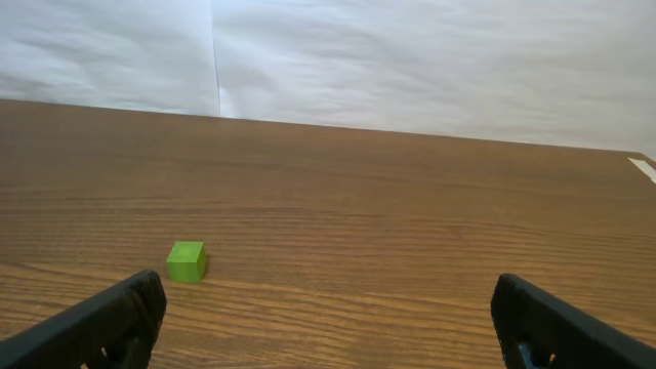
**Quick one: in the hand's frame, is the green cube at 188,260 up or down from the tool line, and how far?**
12.6 centimeters down.

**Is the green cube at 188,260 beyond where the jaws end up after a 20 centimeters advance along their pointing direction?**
No.

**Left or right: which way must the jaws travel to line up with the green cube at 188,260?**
Left.

